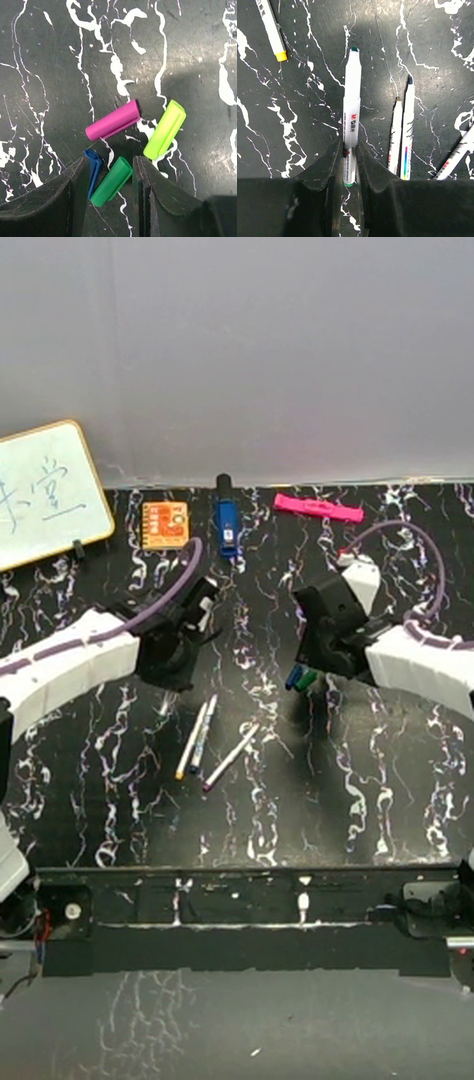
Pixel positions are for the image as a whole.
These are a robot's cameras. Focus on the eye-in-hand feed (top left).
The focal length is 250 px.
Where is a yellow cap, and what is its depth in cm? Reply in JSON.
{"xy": [165, 129], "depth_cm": 16.4}
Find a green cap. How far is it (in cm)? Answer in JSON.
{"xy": [111, 181], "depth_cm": 18.0}
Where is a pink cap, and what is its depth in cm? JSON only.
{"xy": [113, 119], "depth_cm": 17.0}
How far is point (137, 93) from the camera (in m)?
0.174
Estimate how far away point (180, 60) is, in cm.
16.5
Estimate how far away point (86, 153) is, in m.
0.183
